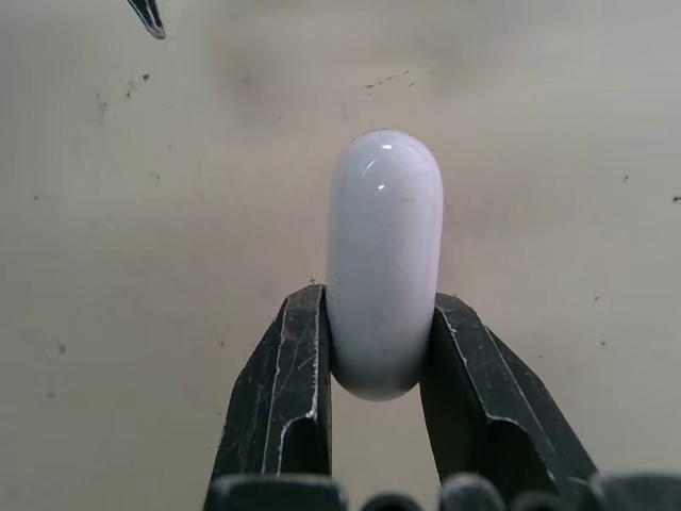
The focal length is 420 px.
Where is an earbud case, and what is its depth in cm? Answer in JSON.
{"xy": [385, 234], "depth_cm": 7.3}
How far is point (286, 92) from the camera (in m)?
0.152
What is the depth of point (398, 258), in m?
0.073
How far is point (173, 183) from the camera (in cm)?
14.3
